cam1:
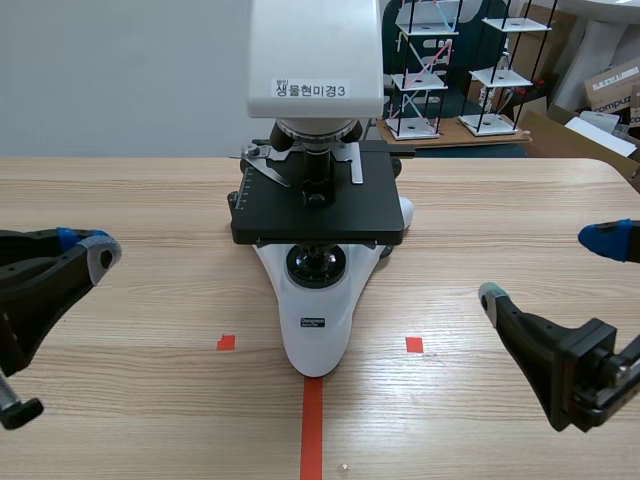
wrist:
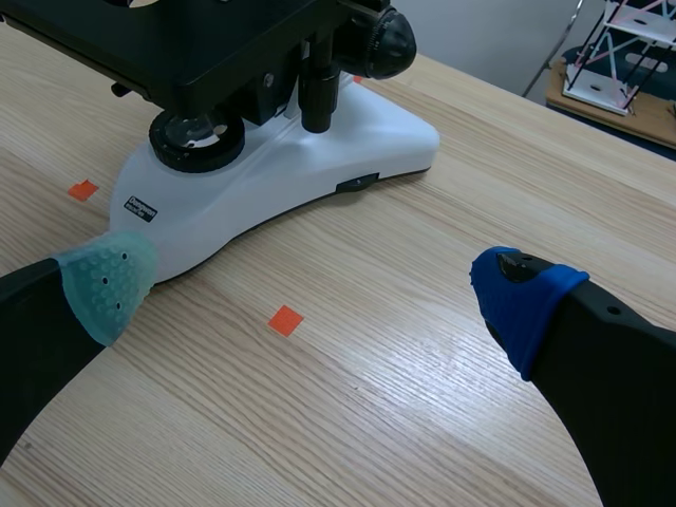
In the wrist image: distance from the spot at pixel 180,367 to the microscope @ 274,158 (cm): 16.3
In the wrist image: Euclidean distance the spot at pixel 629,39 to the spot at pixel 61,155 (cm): 111.5
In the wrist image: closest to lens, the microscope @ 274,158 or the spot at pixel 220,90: spot at pixel 220,90
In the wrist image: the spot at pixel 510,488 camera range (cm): 26.3
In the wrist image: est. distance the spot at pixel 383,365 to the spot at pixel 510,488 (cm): 11.1
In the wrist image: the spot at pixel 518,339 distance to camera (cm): 9.9
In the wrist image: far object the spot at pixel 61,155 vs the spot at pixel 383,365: spot at pixel 61,155
